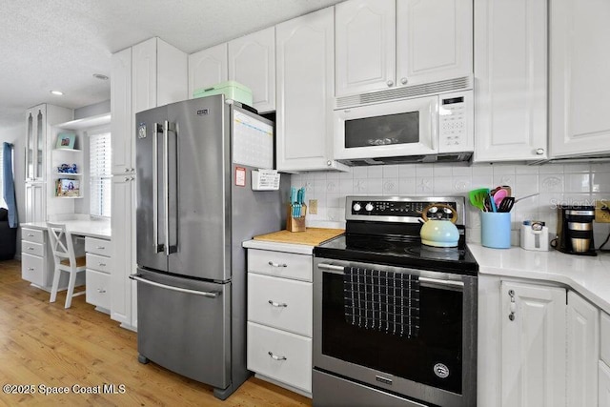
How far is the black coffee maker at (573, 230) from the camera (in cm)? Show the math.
Edge pixels: (573, 205), (573, 254)
Physical size: about 24.6 cm
Size in pixels = 254 - 205 = 49 px
Focal length: about 270 px
Depth = focal length * physical size / size in pixels = 270 * 24.6 / 49 = 135.6 cm
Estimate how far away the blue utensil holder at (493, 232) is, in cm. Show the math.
Edge pixels: (495, 212), (495, 248)
Physical size: about 20.3 cm
Size in pixels = 248 - 212 = 36 px
Depth = focal length * physical size / size in pixels = 270 * 20.3 / 36 = 152.2 cm
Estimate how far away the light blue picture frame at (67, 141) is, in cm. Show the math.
Edge pixels: (56, 140), (75, 140)
Physical size: about 29.0 cm
Size in pixels = 75 - 56 = 19 px
Depth = focal length * physical size / size in pixels = 270 * 29.0 / 19 = 412.1 cm
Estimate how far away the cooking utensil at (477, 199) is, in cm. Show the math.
Edge pixels: (481, 188), (481, 210)
Physical size: about 13.8 cm
Size in pixels = 210 - 188 = 22 px
Depth = focal length * physical size / size in pixels = 270 * 13.8 / 22 = 169.4 cm
